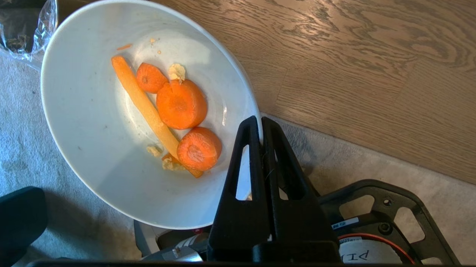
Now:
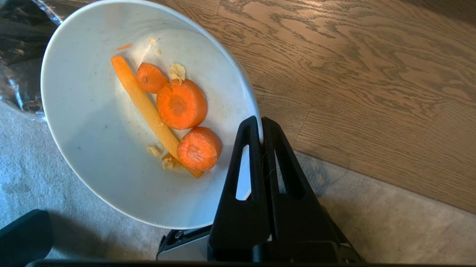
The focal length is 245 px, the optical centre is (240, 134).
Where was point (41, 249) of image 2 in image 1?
[34, 229]
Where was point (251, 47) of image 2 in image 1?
[226, 14]
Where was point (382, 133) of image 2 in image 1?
[358, 94]
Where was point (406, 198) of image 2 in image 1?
[389, 164]
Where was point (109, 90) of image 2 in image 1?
moved
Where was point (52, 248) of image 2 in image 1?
[46, 229]
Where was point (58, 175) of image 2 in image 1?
[53, 150]
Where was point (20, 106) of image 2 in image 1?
[3, 44]
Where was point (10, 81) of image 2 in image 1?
out of view
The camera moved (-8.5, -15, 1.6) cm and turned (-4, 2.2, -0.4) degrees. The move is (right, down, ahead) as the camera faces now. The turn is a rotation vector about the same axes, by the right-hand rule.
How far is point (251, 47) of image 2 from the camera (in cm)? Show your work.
Same point in image 1: (226, 14)
Lens distortion: small
Without the rotation = (226, 14) rotated by (4, -2.2, 0.4) degrees = (217, -9)
Parallax in y = -9 - 47 = -56 px
Pixels from centre = -9 - 134 = -143 px
Depth = (focal length × move down - pixels from centre × move ahead) / parallax = (245 × (-15) - (-143) × 1.6) / (-56) = (-3675 - (-228.8)) / (-56) = -3446.2 / (-56) = 61.5 cm
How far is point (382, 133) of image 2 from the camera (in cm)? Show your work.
Same point in image 1: (358, 94)
Lens distortion: small
Without the rotation = (358, 94) rotated by (4, -2.2, 0.4) degrees = (348, 78)
Parallax in y = 78 - 133 = -55 px
Pixels from centre = 78 - 134 = -56 px
Depth = (focal length × move down - pixels from centre × move ahead) / parallax = (245 × (-15) - (-56) × 1.6) / (-55) = (-3675 - (-89.6)) / (-55) = -3585.4 / (-55) = 65.2 cm
